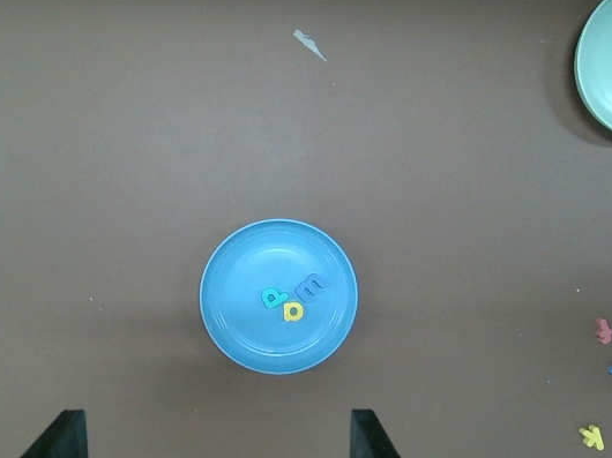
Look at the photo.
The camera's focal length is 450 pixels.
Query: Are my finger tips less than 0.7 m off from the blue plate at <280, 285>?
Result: Yes
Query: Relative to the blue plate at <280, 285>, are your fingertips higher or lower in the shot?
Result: Lower
